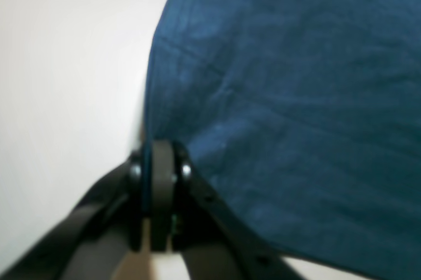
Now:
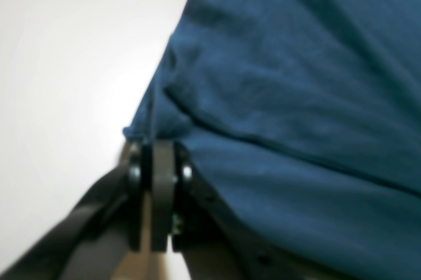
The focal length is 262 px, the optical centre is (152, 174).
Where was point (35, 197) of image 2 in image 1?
[106, 35]
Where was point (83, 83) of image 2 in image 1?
out of view
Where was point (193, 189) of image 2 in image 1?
on the gripper
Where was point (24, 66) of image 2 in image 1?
out of view
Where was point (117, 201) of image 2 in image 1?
on the gripper
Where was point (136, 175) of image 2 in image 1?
on the gripper
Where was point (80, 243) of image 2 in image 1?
on the gripper
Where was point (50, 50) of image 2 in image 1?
out of view
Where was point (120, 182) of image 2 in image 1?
on the gripper
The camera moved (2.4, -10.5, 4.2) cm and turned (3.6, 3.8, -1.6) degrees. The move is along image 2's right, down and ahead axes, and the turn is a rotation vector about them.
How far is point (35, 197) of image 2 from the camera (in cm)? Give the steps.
In image 1: (106, 35)
Lens distortion: small
With the camera's turn undone = (106, 35) rotated by (-3.6, -3.8, 1.6) degrees = (93, 52)
Shift in y = 52 - 197 = -145 px
Pixels from centre = 52 - 174 = -122 px
Depth = (focal length · move down - pixels from centre · move ahead) / shift = (262 · (-10.5) - (-122) · 4.2) / (-145) = (-2751 - (-512.4)) / (-145) = -2238.6 / (-145) = 15.4 cm
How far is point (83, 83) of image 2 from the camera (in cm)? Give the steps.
In image 1: out of view, so can't triangulate
Estimated depth ≈ 16.6 cm
